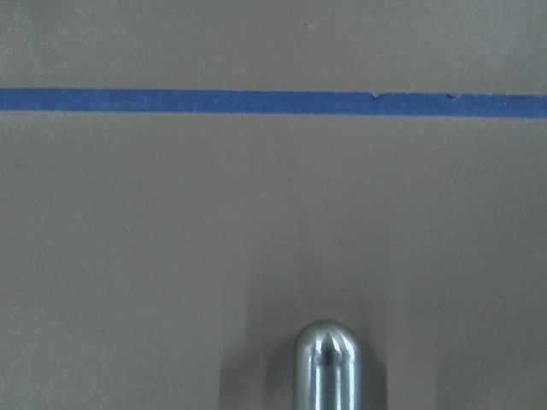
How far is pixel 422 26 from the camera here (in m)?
0.169

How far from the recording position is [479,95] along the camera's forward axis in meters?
0.166

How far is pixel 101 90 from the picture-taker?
169 millimetres

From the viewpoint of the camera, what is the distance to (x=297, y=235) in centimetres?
16.3

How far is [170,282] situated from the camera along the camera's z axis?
6.42 inches

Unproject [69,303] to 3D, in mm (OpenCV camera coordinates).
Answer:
(-84, 40, 163)

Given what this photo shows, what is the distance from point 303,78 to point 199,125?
1.91 inches

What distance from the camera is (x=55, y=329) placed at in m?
0.162

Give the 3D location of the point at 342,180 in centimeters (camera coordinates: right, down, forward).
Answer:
(2.8, -1.1, 16.5)

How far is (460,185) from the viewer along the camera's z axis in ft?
0.537

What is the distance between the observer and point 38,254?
0.165 m

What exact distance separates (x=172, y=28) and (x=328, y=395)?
6.34 inches

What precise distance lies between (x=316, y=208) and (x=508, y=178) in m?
0.080

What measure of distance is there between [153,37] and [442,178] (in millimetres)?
136

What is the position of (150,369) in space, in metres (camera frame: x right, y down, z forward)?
(-0.050, 0.066, 0.161)

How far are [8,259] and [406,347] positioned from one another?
0.167m

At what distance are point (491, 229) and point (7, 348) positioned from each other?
204mm

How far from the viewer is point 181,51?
17.0cm
